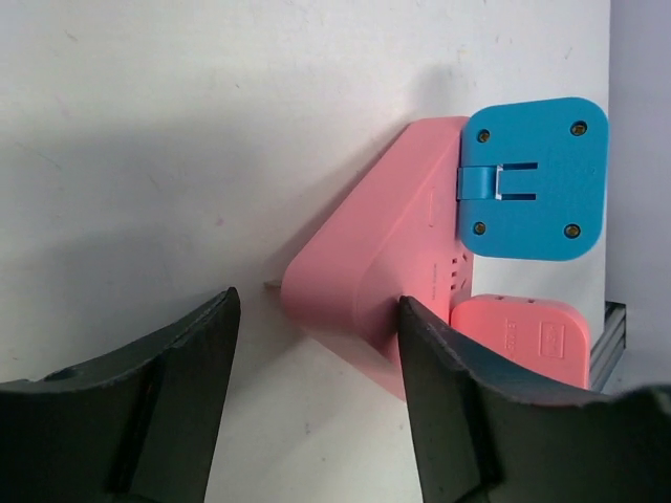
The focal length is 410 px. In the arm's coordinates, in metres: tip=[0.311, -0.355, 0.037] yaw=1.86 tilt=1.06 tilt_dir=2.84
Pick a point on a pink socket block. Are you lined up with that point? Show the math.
Pink socket block: pixel (388, 245)
Spot straight below the gripper: (317, 302)
Offset right in the image ≈ 0.010 m
Offset up in the image ≈ 0.021 m
Image right, in the arm's axes = (cos(yaw), sin(yaw)) = (cos(1.86), sin(1.86)) = (-0.285, 0.958)
Image up, in the arm's axes = (-sin(yaw), cos(yaw)) = (-0.958, -0.285)
Move = offset right × image right + offset up × image up = 0.010 × (-0.285, 0.958) + 0.021 × (-0.958, -0.285) = (-0.023, 0.004) m
New position = tip + move = (0.311, -0.355) + (-0.023, 0.004) = (0.288, -0.351) m
Length of the move = √((-0.023)² + 0.004²) = 0.023 m
Lined up (within 0.02 m)? 0.023 ≥ 0.02, so no
